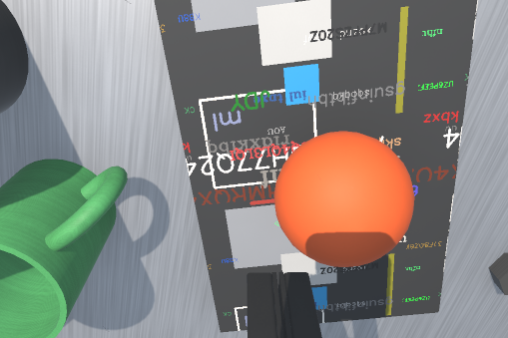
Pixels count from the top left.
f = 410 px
distance, fingertips to the ball (mm) = 54
viewer distance to the mug at [23, 226] (mm) = 187
the book offset from gripper (L/R) (mm; positive means right) = 19
the book height off gripper centerline, wrist view (mm; count down as positive) = -36
left/right shift for the mug at [23, 226] (mm; use signs: + is right) = -112
the book depth along approach from the gripper tips (mm) = 107
lateral correction for the point at [396, 42] = right
the point at [396, 42] depth along approach from the gripper tips (mm) = 108
